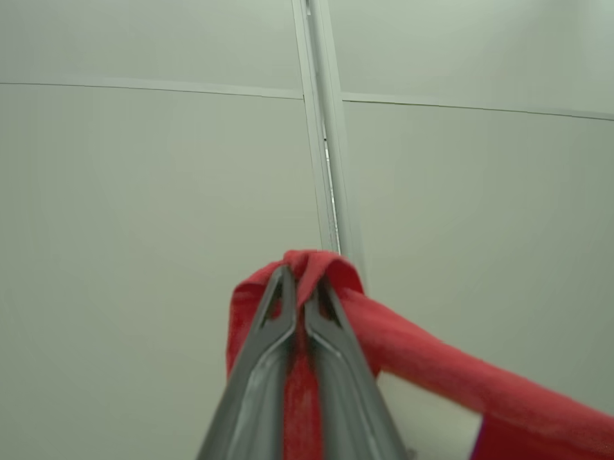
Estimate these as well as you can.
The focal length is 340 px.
From where the picture was taken, point (33, 363) is about 422mm away.
The straight-line distance between point (322, 198) and point (480, 133) is 348mm.
Point (344, 221) and point (423, 144) sit about 222mm from each other.
